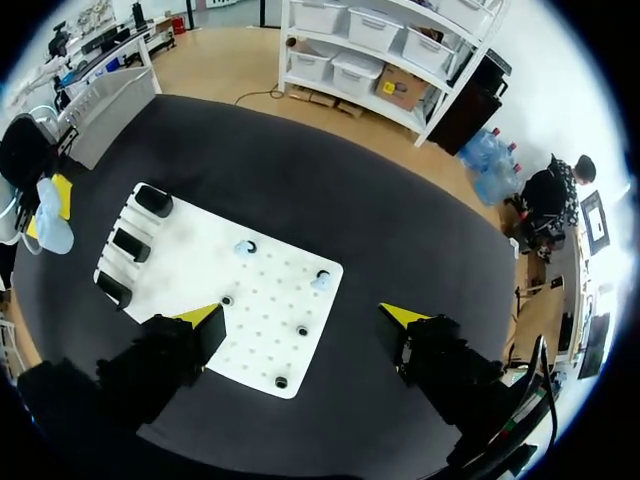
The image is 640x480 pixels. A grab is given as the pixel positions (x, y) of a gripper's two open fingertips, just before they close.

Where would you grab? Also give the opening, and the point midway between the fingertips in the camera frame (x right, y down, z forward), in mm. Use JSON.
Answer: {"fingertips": [[307, 271], [327, 297]], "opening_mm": 33, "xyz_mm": [10, 51, 205]}

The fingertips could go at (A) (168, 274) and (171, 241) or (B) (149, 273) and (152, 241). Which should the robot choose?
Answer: B

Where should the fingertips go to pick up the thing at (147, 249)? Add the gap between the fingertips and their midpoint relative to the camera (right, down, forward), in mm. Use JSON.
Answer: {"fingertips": [[144, 286], [157, 229]], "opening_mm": 67, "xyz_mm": [-176, 27, 188]}

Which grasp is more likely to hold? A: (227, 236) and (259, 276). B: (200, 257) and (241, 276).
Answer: A

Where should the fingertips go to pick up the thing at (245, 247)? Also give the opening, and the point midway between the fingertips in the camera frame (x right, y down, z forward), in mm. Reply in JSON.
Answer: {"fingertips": [[237, 239], [258, 262]], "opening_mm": 33, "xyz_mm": [-60, 18, 208]}

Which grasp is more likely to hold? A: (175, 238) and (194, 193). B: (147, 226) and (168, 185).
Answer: B

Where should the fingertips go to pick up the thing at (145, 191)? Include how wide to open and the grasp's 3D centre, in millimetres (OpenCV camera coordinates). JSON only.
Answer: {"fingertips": [[148, 222], [168, 188]], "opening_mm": 49, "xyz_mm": [-182, -34, 210]}

